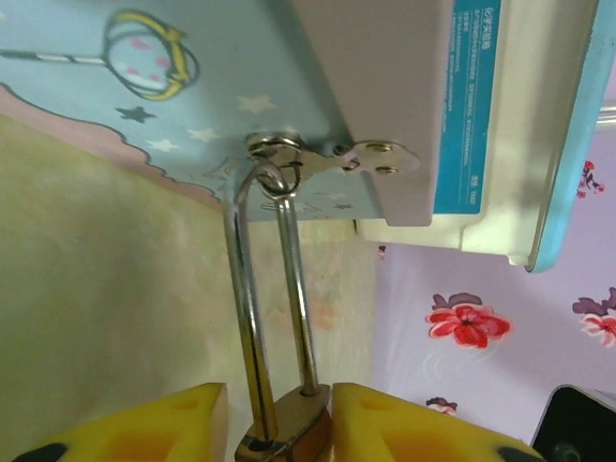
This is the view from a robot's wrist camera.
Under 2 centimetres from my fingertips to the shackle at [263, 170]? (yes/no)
no
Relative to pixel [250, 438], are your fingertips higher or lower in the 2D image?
The fingertips are higher in the 2D image.
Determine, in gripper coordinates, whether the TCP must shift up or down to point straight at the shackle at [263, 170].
Shift up.
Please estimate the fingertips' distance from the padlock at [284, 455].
I'd put it at 0.8 inches.
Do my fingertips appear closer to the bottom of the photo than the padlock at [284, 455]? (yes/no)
No.
